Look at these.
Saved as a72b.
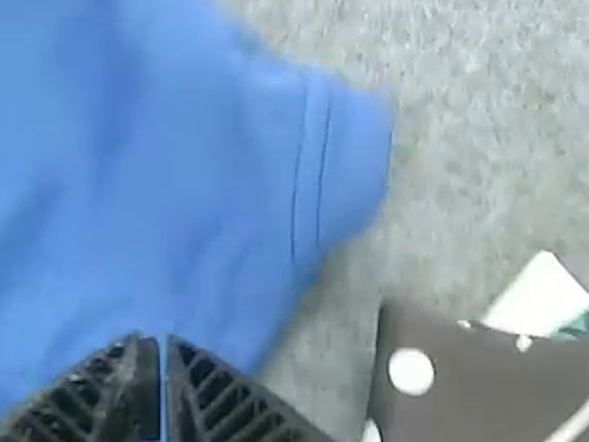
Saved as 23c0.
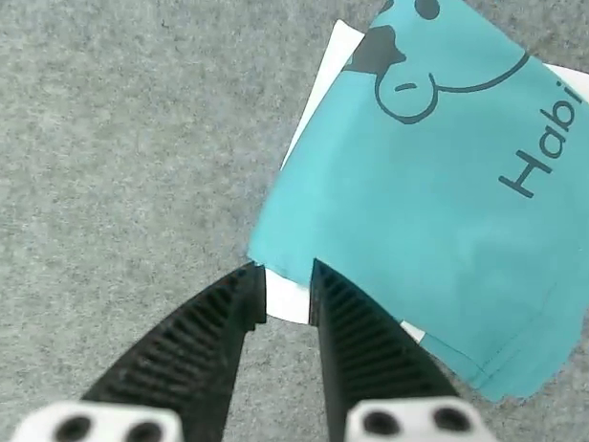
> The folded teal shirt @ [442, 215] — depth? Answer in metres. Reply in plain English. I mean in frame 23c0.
Looking through the camera, the folded teal shirt @ [442, 215] is about 0.236 m away.
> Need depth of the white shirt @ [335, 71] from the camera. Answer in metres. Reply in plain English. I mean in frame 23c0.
The scene depth at the white shirt @ [335, 71] is 0.219 m.
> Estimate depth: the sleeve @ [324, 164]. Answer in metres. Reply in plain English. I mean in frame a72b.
In camera coordinates, the sleeve @ [324, 164] has a depth of 0.232 m.
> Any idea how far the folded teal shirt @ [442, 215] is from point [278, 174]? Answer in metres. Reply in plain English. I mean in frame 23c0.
Point [278, 174] lies at a distance from the folded teal shirt @ [442, 215] of about 0.093 m.
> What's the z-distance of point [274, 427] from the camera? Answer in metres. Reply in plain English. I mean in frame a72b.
Point [274, 427] appears at a camera distance of 0.109 m.
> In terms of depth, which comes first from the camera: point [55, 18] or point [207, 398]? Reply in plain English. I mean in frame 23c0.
In the comparison between point [55, 18] and point [207, 398], the closer to the camera is point [207, 398].
